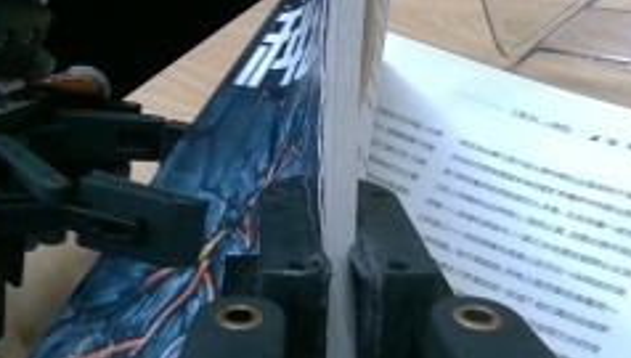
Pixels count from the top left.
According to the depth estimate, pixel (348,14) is 0.086 metres from the camera.
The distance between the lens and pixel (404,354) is 0.079 metres.
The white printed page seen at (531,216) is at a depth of 0.207 metres.
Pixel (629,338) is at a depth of 0.172 metres.
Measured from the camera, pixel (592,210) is 0.203 metres away.
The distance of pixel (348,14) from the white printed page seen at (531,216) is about 0.145 metres.
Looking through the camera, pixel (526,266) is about 0.197 metres away.
